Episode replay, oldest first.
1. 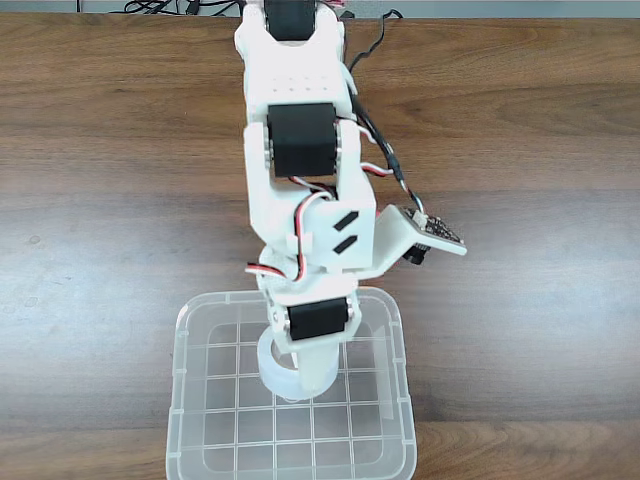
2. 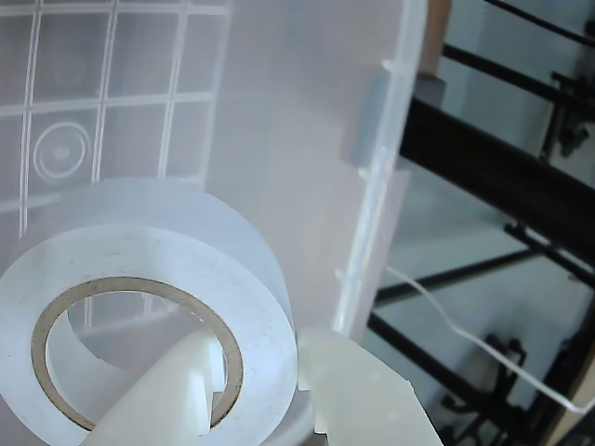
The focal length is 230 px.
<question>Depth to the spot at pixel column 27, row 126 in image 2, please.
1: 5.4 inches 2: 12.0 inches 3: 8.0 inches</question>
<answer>1</answer>
